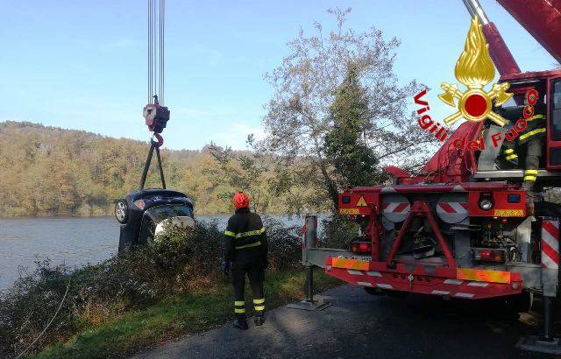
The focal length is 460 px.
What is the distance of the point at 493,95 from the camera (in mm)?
6246

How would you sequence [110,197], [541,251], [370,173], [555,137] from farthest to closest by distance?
[110,197]
[370,173]
[555,137]
[541,251]

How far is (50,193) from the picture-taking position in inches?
1660

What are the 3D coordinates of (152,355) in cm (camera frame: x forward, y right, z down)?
(488, -136, 188)

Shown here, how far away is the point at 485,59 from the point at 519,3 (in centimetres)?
114

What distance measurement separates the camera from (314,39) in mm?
16641

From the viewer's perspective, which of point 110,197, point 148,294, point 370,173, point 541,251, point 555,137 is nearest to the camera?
point 541,251

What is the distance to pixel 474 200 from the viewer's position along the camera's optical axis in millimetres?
5535

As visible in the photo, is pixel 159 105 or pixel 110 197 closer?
pixel 159 105

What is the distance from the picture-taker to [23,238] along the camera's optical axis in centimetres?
2119

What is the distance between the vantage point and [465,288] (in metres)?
5.31

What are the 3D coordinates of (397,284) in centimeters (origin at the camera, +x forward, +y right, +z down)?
(577, 148, 132)

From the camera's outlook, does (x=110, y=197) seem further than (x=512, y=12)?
Yes

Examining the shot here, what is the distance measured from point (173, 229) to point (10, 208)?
38.4m

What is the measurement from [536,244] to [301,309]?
3.32 metres

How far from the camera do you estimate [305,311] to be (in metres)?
6.77

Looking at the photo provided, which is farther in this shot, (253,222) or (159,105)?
(159,105)

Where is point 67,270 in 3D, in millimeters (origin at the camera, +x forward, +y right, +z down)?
(8086, -3761, 1605)

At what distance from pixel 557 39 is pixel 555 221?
2391 mm

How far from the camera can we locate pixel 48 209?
42562 mm

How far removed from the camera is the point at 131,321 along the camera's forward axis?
20.5ft

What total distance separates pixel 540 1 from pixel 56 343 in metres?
7.89

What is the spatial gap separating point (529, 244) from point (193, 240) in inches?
227
